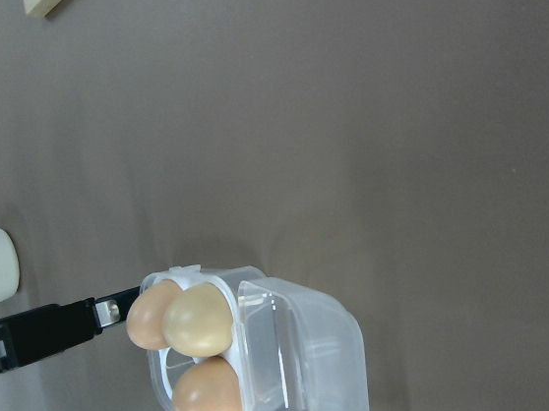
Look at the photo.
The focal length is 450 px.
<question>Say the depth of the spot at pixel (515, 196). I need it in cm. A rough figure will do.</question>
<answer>18</answer>
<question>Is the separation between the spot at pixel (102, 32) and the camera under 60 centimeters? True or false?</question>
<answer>True</answer>
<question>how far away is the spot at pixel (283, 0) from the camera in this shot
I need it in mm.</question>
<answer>254</answer>
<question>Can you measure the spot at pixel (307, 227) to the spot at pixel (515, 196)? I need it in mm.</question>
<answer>112</answer>
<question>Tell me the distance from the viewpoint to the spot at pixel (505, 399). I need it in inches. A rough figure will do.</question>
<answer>8</answer>
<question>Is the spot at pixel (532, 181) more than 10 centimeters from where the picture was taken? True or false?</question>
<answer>True</answer>
